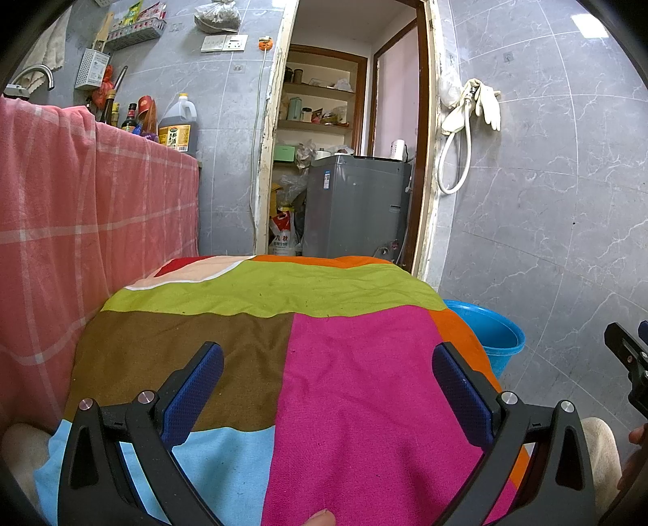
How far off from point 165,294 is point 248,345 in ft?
0.48

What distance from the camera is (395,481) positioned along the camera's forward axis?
0.336 feet

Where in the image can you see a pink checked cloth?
[81,227]

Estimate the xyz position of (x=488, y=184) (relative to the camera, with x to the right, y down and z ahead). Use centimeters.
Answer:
(65.0, -35.2, 79.1)

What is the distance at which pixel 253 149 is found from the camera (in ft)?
2.46

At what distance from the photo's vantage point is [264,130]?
741 millimetres

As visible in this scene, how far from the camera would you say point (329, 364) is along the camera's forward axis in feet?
0.69

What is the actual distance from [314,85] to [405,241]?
1.69 m

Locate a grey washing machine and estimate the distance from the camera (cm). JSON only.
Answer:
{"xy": [357, 211], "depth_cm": 130.7}

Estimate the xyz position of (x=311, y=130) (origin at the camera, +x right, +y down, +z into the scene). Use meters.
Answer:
(-0.128, -1.267, 1.944)

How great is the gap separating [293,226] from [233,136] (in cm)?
109.2

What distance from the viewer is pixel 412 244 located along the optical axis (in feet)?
3.67

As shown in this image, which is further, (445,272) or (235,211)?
(445,272)

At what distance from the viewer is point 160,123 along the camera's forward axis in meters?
0.56

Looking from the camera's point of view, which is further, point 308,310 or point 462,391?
point 308,310

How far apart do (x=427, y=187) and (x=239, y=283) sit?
0.94m

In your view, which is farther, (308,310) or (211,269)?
(211,269)

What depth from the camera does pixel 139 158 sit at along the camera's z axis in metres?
0.29

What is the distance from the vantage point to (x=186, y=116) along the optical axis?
0.59 meters
